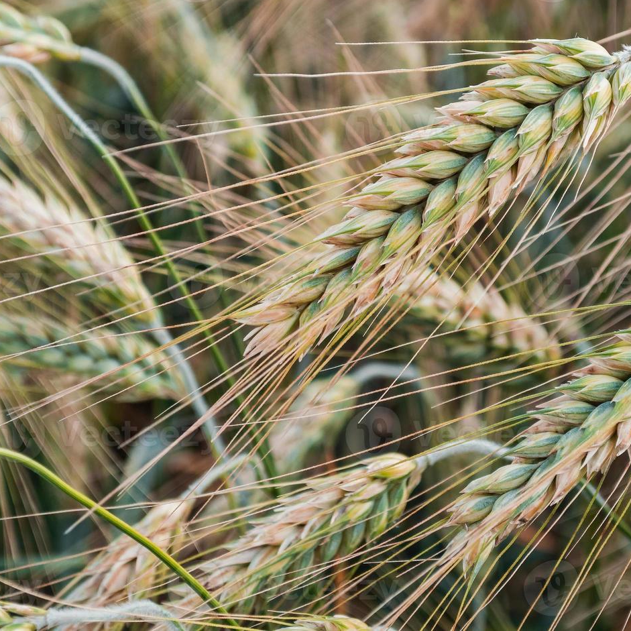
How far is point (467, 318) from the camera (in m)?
0.418
